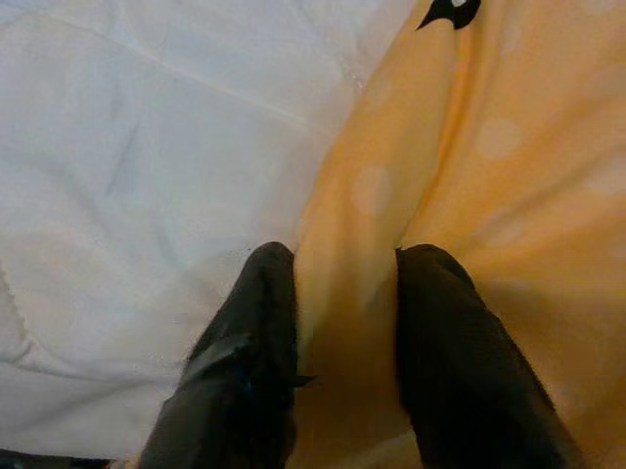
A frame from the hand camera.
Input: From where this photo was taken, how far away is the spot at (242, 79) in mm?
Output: around 119 millimetres
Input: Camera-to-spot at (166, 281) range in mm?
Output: around 109 millimetres
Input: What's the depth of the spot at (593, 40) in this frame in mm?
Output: around 96 millimetres
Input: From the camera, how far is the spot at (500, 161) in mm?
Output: around 97 millimetres
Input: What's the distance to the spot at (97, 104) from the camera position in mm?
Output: around 114 millimetres
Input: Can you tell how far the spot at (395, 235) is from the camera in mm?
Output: around 81 millimetres
